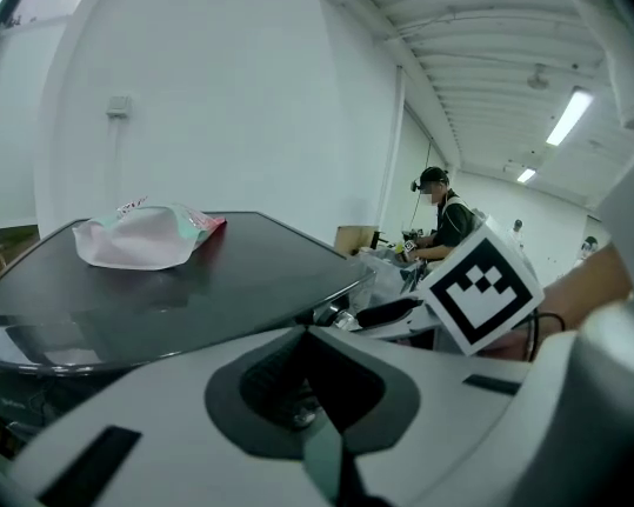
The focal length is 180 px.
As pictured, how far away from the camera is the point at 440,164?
316.1 cm

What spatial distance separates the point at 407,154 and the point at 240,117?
214.8cm

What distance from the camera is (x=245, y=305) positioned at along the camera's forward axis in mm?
163

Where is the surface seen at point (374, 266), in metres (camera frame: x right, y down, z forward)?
(0.454, 0.105, 1.374)

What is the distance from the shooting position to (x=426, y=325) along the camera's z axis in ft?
0.387

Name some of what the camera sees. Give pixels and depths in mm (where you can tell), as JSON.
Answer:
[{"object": "person", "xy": [442, 220]}, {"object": "pouch", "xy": [142, 237], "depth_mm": 157}]

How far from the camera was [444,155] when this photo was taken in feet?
10.069

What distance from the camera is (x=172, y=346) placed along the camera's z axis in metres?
0.099

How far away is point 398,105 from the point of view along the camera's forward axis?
4.280ft

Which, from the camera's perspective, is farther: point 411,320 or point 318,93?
point 318,93

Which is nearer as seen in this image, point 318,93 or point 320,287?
point 320,287

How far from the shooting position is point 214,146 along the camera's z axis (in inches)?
24.30

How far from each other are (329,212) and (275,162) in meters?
0.533

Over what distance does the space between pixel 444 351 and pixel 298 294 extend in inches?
5.80

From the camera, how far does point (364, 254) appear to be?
1.448m

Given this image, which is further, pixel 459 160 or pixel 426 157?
pixel 459 160

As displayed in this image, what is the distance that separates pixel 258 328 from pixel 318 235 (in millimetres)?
1116

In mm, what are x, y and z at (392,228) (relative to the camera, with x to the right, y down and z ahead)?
(1025, -325, 2307)
